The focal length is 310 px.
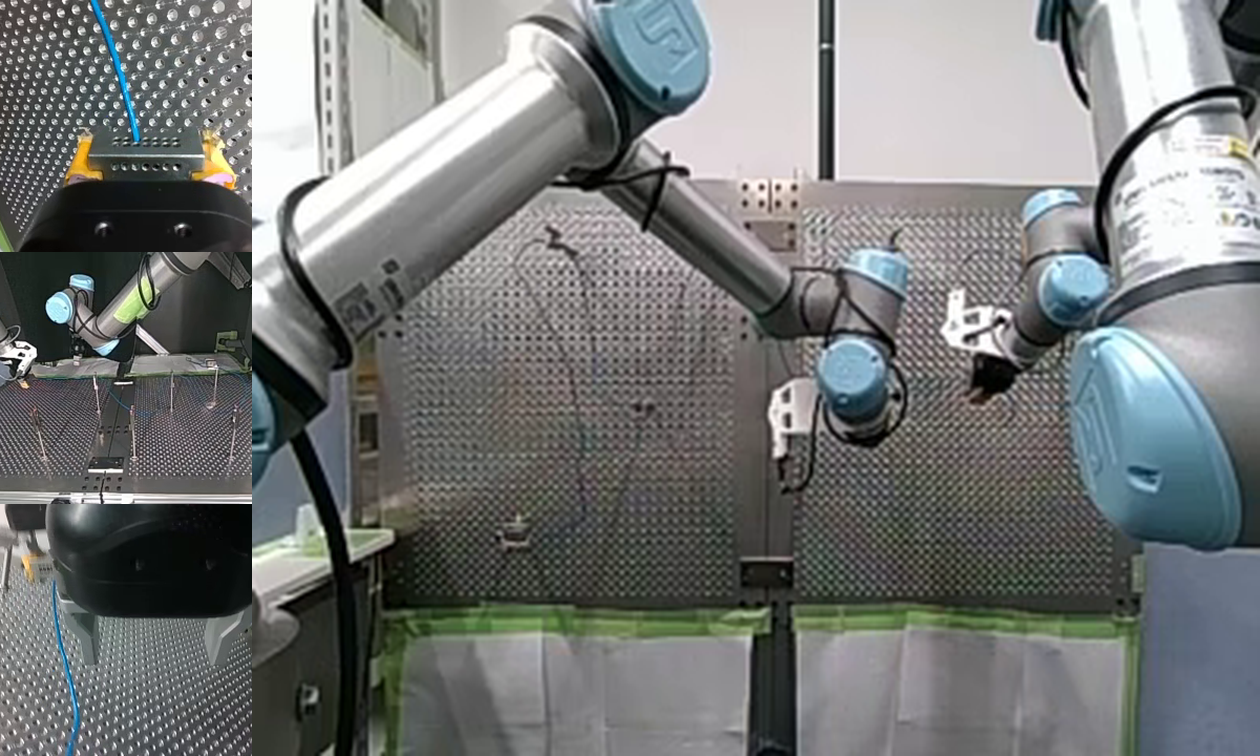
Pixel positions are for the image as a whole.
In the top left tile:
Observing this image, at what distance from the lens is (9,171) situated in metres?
0.508

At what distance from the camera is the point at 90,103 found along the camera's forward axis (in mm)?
363

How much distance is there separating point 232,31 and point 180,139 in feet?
0.549

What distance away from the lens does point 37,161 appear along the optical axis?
18.28 inches

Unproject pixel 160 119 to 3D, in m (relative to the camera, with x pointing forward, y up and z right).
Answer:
(0.325, 0.007, 0.036)

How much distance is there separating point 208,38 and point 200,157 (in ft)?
0.590

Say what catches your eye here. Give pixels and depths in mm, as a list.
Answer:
- connector (144, 143): 122 mm

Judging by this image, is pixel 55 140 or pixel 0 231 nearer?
pixel 55 140

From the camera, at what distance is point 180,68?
290 millimetres

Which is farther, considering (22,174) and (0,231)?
(0,231)

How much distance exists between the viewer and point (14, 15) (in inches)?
14.27

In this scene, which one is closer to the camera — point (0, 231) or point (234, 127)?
point (234, 127)

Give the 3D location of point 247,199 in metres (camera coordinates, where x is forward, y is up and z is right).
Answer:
(0.315, -0.076, 0.124)

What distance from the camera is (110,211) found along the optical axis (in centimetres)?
8.0

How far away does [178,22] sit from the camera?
0.897 feet

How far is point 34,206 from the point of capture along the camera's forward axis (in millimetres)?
520

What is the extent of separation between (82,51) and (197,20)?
0.129 m

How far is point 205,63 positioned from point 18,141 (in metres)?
0.302
